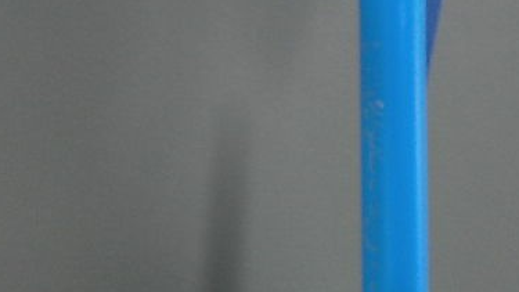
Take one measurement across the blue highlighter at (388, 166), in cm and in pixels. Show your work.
Real size ≈ 1.4 cm
Opposite edges: (361, 166), (426, 166)
Apparent size = 426 − 361 = 65 px
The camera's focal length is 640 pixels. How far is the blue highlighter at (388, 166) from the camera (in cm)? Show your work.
Distance = focal length × real size ÷ apparent size = 640 × 1.4 ÷ 65 = 13.8 cm
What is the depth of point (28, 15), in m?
0.277
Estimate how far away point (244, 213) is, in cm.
28.9
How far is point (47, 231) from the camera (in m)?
0.277
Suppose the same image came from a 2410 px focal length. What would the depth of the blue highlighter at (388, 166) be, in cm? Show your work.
Distance = focal length × real size ÷ apparent size = 2410 × 1.4 ÷ 65 = 51.9 cm
